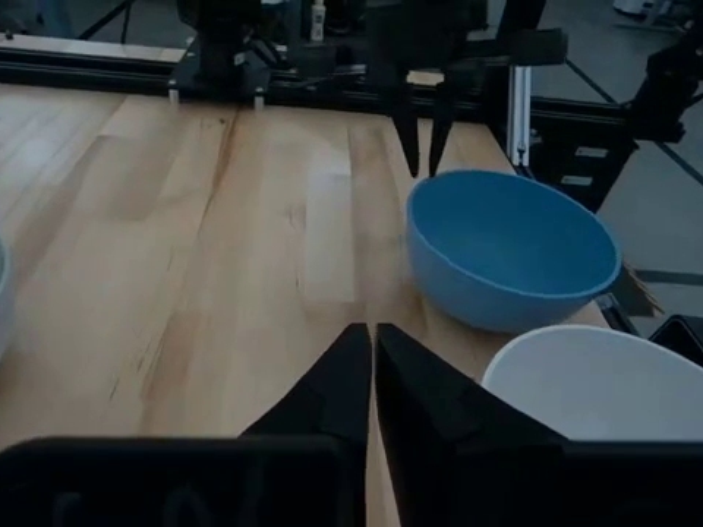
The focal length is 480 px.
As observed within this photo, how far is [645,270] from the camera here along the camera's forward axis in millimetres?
1973

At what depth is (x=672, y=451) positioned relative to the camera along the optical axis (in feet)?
0.118

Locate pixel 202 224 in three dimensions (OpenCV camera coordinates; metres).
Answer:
(-0.132, -0.034, 0.416)

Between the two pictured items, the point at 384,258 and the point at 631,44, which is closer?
the point at 384,258

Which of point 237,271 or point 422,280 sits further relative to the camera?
point 237,271

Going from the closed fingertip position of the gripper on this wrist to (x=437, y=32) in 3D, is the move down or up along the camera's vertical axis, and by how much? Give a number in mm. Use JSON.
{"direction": "up", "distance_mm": 159}

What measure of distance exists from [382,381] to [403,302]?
29.3 centimetres

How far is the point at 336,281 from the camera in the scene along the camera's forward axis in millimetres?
385

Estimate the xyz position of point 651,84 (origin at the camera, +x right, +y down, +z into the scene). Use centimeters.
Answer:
(42.1, -25.2, 68.0)

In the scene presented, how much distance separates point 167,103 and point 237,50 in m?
0.112

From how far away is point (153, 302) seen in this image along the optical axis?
341mm

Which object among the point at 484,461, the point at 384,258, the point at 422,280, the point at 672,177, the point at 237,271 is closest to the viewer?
the point at 484,461

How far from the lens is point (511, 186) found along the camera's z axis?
0.403m

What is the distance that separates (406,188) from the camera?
1.685 ft

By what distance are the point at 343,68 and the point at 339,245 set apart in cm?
14.5

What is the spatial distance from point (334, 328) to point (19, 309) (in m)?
0.220

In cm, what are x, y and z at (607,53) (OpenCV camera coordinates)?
(206.4, -170.0, 390.1)

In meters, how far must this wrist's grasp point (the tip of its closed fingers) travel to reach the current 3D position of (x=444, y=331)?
0.261

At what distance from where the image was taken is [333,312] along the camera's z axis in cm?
35.9

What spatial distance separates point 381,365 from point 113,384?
0.840ft

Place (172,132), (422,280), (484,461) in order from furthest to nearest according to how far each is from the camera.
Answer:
(172,132)
(422,280)
(484,461)

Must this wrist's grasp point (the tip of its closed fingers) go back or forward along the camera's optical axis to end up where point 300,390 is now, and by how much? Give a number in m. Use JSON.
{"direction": "back", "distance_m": 0.039}

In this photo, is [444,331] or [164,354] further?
[444,331]

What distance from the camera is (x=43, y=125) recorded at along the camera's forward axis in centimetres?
51.8

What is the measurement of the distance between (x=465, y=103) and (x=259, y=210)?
1.260 feet

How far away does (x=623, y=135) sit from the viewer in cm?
70.4

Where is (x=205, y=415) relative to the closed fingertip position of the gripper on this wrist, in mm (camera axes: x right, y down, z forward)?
(-94, 71, 170)
